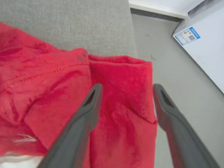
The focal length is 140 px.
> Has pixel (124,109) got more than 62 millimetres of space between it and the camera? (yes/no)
yes
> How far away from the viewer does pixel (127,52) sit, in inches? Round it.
8 inches
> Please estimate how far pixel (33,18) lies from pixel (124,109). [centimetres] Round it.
15 centimetres
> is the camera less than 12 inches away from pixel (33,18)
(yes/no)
yes
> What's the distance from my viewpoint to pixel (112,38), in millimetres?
204 millimetres
